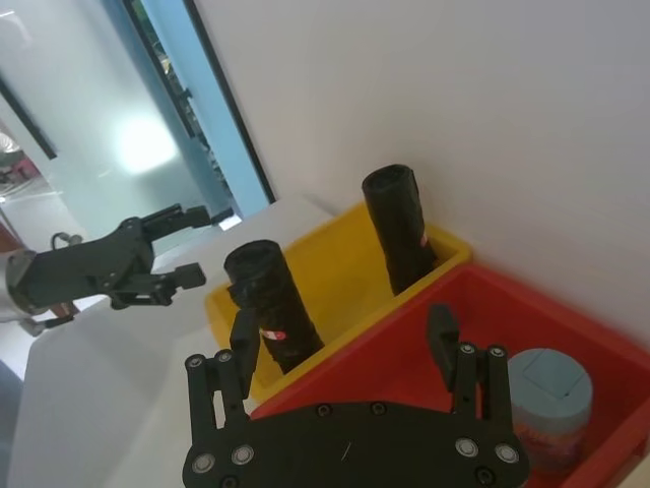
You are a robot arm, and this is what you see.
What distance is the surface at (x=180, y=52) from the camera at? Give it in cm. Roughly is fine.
116
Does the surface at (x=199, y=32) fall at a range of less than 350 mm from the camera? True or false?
false
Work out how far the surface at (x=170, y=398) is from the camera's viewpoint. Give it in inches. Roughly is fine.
17
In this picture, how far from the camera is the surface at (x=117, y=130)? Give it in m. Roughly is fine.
1.89
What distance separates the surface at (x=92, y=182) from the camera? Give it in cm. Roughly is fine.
205
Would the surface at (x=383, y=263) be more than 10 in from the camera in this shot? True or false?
true
